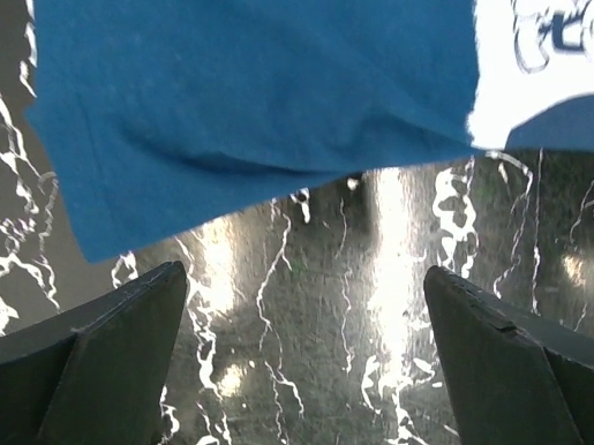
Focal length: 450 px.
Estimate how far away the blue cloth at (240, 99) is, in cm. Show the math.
Actual size: about 25.8 cm
Edges: (37, 101), (474, 97)
Apparent size = sqrt((474 - 37)^2 + (101 - 97)^2) = 437 px
Distance = focal length * actual size / apparent size = 450 * 25.8 / 437 = 26.6 cm
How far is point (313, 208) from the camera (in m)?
0.28
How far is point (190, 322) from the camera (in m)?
0.29
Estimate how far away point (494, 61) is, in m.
0.24
